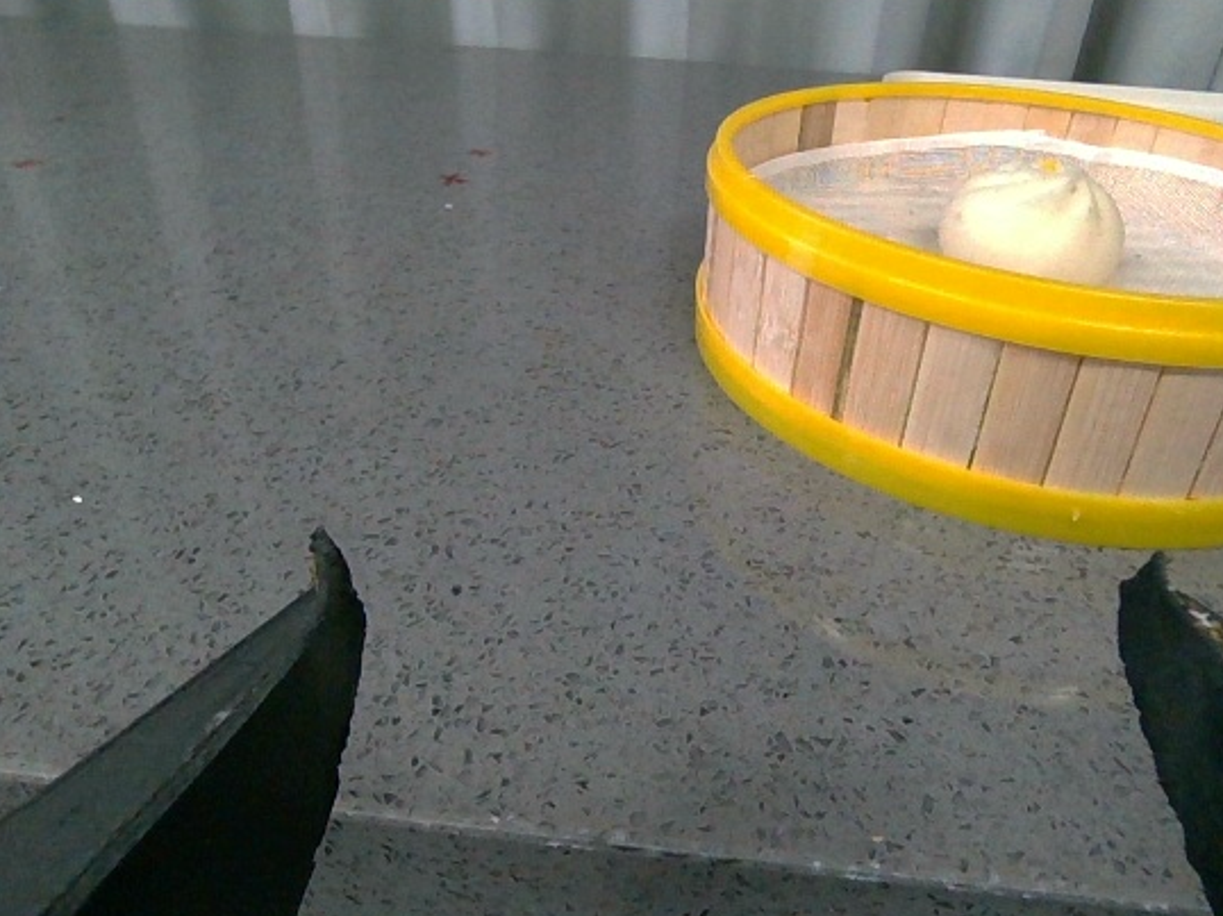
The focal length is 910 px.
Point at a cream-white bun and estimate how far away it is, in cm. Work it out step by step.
Pixel: (1040, 219)
Endpoints: (956, 199), (1124, 232)
Apparent span = √((1124 - 956)² + (232 - 199)²) = 171 px
True span ≈ 5.3 cm
Distance = focal length × true span / apparent span = 910 × 5.3 / 171 = 28.2 cm
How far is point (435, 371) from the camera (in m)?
0.291
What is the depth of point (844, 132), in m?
0.375
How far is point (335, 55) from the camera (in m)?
0.736
